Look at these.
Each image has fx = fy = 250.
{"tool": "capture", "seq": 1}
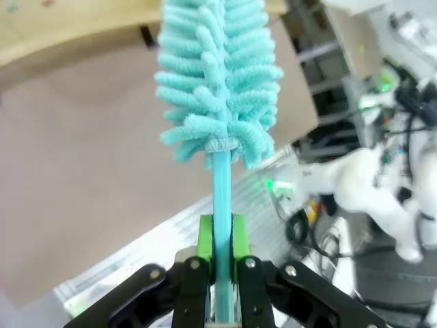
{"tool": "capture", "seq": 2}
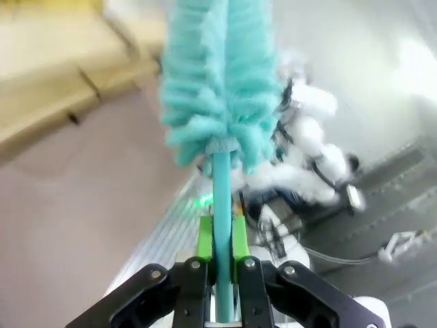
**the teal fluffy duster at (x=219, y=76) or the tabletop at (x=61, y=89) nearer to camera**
The teal fluffy duster is the nearer one.

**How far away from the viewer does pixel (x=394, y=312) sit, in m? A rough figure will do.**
Somewhere near 1.84 m.

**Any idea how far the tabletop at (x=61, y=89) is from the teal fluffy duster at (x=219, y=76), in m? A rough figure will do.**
~0.62 m

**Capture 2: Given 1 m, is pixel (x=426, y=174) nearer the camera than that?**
no

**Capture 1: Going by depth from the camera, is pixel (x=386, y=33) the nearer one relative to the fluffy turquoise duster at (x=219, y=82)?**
no

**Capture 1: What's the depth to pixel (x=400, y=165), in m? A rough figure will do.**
Roughly 2.01 m.

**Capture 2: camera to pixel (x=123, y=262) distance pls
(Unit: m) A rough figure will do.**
0.62 m, roughly.

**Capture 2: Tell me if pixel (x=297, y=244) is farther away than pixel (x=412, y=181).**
no

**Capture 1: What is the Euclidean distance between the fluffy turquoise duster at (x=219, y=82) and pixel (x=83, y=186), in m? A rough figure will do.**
Just about 0.47 m.

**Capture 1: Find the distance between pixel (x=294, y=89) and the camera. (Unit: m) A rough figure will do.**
The camera is 0.89 m from pixel (x=294, y=89).

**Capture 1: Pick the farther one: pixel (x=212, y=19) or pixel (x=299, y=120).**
I think pixel (x=299, y=120).

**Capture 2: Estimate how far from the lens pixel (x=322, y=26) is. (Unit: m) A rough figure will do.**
The depth is 2.79 m.

